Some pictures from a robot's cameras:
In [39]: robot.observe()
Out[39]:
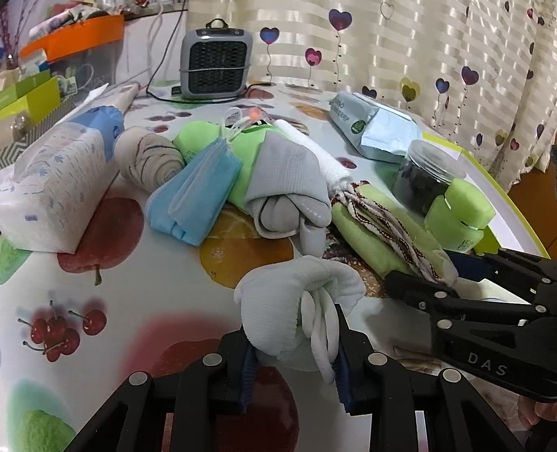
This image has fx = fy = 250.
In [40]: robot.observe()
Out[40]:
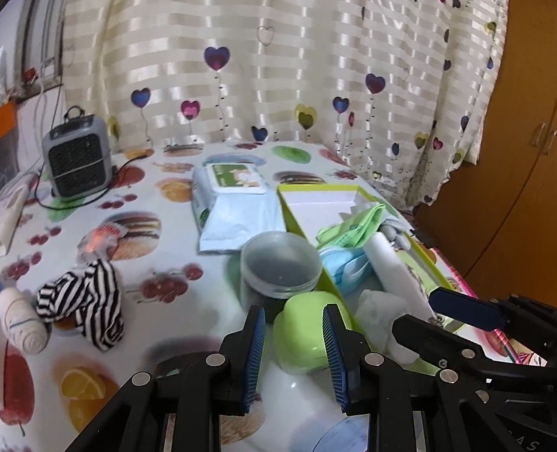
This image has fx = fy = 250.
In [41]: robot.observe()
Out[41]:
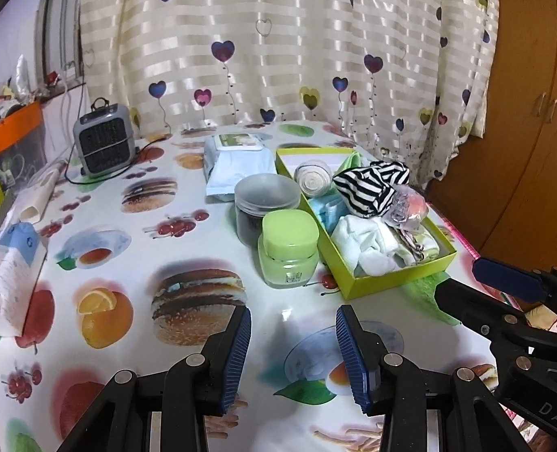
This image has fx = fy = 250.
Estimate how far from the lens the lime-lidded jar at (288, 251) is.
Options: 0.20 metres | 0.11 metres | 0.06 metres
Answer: 0.20 metres
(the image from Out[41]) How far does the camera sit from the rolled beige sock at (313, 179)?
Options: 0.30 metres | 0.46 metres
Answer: 0.30 metres
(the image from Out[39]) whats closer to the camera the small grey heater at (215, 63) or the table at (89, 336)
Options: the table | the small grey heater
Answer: the table
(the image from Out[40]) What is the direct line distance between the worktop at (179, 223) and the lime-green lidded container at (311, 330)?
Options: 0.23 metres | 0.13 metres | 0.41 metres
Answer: 0.23 metres
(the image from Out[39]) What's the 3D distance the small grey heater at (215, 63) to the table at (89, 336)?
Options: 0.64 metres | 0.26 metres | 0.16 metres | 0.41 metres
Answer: 0.41 metres
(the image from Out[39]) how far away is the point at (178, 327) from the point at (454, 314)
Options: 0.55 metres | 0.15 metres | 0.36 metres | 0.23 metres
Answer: 0.15 metres
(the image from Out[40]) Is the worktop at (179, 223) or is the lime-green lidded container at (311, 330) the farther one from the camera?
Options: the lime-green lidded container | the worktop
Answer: the worktop
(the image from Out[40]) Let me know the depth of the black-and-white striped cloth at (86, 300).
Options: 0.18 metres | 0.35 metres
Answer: 0.18 metres
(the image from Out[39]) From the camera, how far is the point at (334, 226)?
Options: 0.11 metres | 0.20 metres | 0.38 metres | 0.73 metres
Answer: 0.20 metres
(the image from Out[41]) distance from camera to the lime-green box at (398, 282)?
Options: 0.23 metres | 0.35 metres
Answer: 0.23 metres
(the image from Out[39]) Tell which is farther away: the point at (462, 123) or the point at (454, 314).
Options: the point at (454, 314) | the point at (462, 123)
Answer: the point at (462, 123)
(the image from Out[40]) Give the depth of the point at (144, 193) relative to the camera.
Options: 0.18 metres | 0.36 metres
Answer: 0.36 metres
